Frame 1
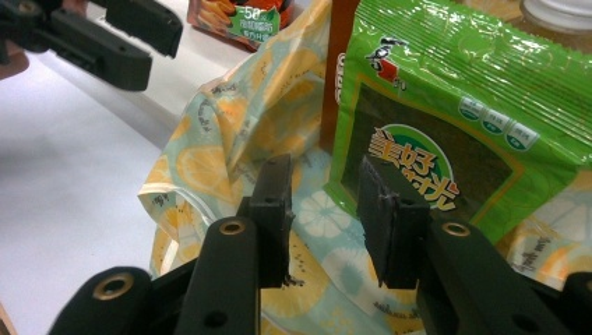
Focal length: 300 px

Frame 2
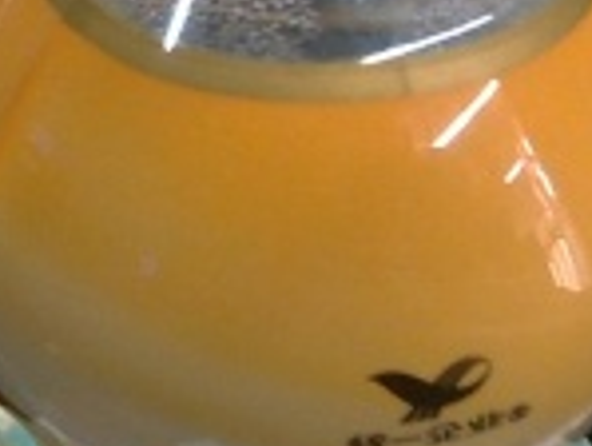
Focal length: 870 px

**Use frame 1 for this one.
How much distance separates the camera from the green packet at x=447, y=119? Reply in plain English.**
The distance from the camera to the green packet at x=447, y=119 is 13 cm.

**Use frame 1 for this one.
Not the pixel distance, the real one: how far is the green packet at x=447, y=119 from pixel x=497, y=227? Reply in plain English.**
Going straight from the green packet at x=447, y=119 to pixel x=497, y=227 covers 5 cm.

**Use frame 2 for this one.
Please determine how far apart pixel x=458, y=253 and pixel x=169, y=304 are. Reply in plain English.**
Straight-line distance, pixel x=458, y=253 to pixel x=169, y=304: 2 cm.

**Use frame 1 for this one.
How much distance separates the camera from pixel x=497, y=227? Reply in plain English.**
The camera depth at pixel x=497, y=227 is 13 cm.

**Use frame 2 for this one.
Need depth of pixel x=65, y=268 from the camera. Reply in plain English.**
Pixel x=65, y=268 appears at a camera distance of 6 cm.

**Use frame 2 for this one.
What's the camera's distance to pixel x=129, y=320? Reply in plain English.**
By my estimate, pixel x=129, y=320 is 6 cm from the camera.

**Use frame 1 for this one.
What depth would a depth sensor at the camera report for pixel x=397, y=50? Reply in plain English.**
Pixel x=397, y=50 is at a depth of 14 cm.

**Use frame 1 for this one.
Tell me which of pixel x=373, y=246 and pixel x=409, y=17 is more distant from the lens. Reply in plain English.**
Comparing pixel x=373, y=246 with pixel x=409, y=17, the object at greater depth is pixel x=409, y=17.

